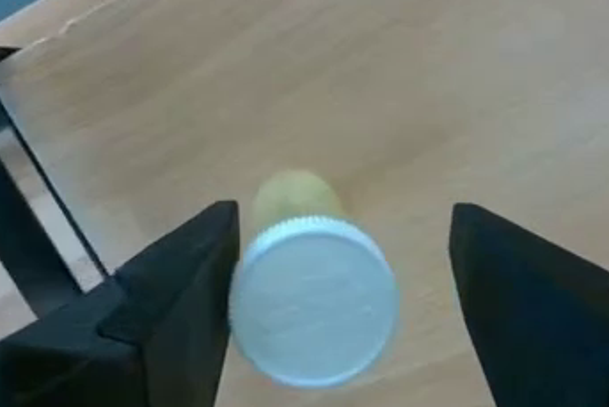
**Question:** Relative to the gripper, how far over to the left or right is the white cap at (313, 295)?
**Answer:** 0.3 inches to the left

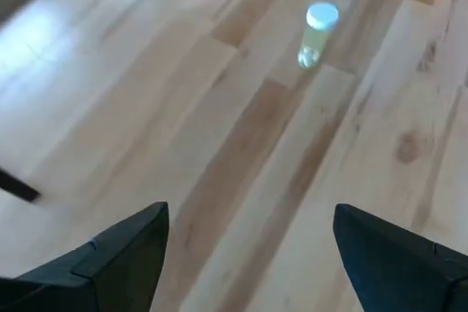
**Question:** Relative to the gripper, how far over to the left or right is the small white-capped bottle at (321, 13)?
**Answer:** 2.8 inches to the right

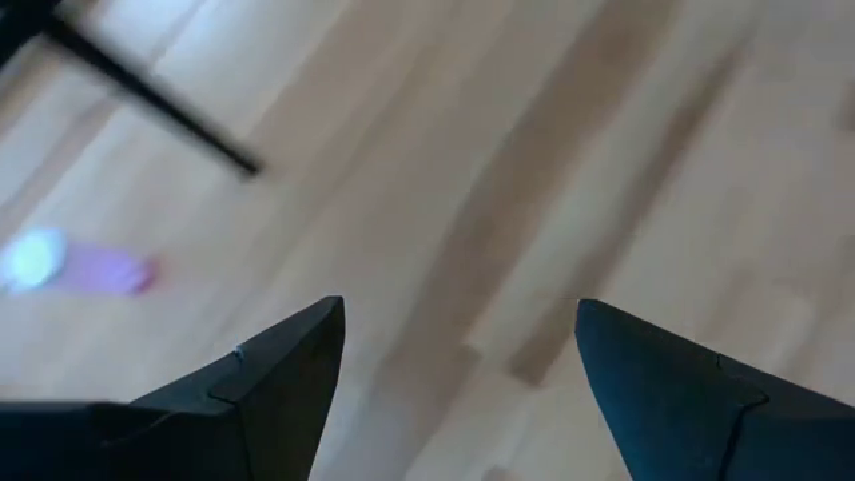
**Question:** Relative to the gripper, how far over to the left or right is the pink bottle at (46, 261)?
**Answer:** 9.7 inches to the left

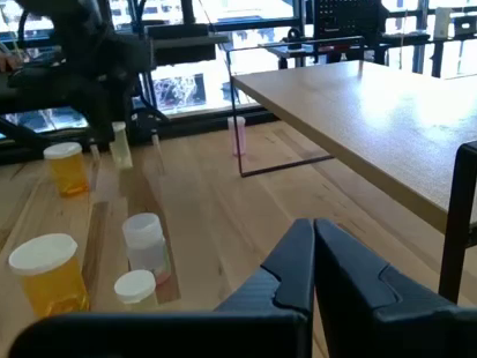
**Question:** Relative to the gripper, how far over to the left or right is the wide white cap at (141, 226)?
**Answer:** 5.2 inches to the left

